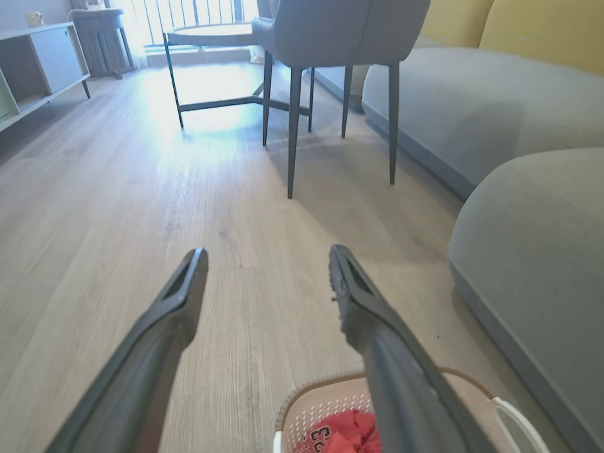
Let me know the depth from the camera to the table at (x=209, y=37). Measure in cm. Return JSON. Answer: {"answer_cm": 124.1}
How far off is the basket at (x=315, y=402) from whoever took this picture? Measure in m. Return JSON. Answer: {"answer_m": 0.434}
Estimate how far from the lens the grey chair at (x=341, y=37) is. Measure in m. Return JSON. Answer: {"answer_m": 0.815}
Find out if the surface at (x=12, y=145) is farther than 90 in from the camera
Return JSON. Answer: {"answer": false}
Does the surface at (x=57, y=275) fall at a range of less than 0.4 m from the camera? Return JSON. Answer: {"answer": false}
